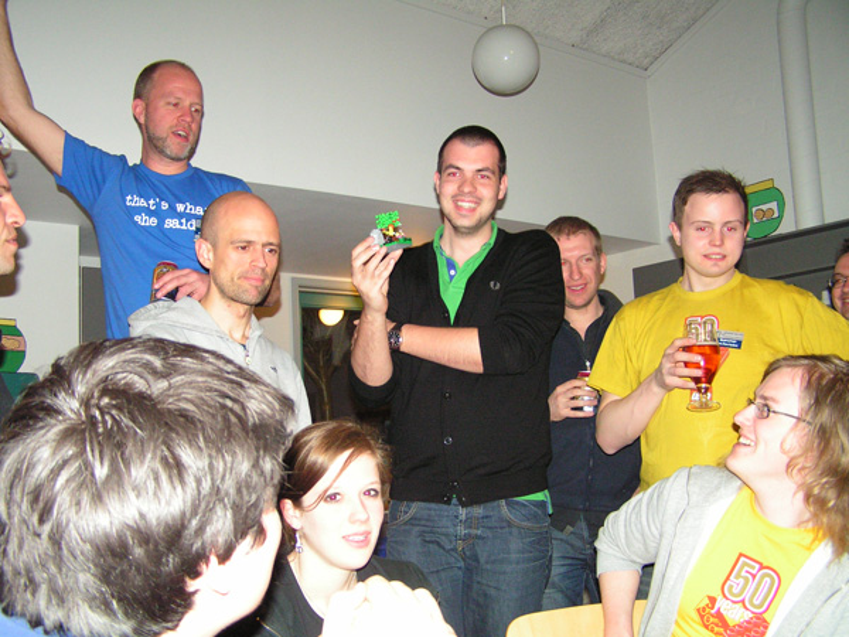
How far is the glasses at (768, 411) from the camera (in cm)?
165.0
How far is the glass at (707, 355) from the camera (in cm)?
185.0
